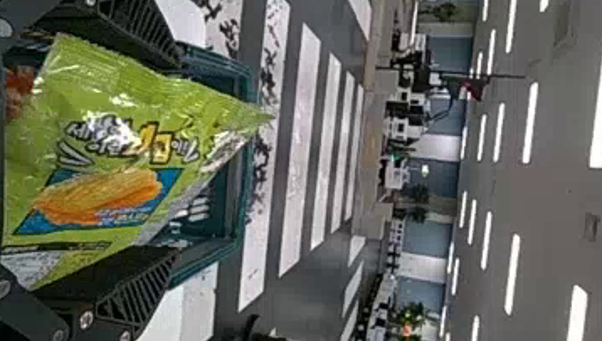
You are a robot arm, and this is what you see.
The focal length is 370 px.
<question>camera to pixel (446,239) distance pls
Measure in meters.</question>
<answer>13.76</answer>
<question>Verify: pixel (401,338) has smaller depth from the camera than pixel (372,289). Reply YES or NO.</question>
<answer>YES</answer>
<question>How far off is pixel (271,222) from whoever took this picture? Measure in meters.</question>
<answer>2.96</answer>
